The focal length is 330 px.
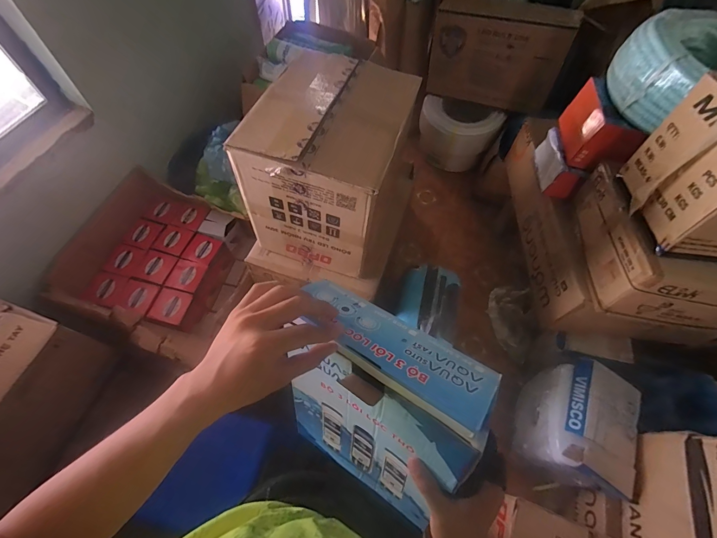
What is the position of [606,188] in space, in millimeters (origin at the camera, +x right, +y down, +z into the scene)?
(758, -244, 1002)

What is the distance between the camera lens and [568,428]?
104.3cm

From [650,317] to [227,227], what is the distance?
4.819ft

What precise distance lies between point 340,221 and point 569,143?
933mm

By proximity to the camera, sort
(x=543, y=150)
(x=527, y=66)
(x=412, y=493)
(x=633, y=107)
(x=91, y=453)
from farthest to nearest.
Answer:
1. (x=527, y=66)
2. (x=543, y=150)
3. (x=633, y=107)
4. (x=412, y=493)
5. (x=91, y=453)

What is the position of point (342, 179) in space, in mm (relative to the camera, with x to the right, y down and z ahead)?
(-31, -178, 654)

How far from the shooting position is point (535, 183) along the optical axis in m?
1.32

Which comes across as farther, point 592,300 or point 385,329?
point 592,300

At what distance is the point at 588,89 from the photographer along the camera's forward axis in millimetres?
1115

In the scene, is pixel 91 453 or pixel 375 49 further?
pixel 375 49

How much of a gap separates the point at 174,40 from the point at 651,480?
87.03 inches

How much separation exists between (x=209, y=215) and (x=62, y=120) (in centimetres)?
52.3

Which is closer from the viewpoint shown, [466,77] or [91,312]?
[91,312]

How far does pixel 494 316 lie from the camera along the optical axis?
1570 mm

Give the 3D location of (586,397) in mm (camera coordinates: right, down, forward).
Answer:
(757, 426, 1086)

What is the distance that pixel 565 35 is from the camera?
154.6cm

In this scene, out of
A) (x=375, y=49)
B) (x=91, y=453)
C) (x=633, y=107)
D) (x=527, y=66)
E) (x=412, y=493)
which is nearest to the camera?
(x=91, y=453)

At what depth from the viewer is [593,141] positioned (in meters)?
1.07

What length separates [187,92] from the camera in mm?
1407

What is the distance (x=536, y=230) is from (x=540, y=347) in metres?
0.50

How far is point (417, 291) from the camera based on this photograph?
1.05m

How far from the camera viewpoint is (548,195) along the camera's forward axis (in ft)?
3.97

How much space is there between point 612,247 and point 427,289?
20.92 inches
